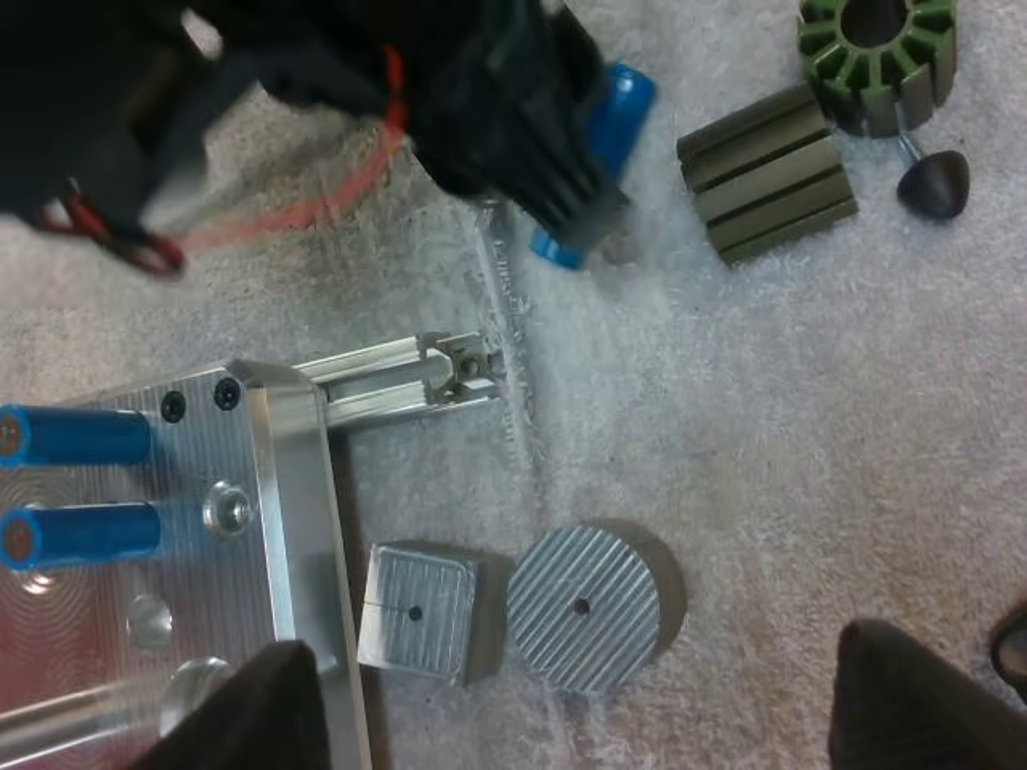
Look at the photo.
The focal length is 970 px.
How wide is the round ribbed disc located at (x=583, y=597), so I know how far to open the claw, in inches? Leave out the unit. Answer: 1.9
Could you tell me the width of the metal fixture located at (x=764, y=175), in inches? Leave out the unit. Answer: 1.5
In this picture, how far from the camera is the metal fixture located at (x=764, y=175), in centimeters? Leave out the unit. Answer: 26.9
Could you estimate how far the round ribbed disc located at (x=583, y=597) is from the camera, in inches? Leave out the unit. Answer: 11.5
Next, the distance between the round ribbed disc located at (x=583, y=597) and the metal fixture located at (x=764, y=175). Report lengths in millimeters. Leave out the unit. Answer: 132
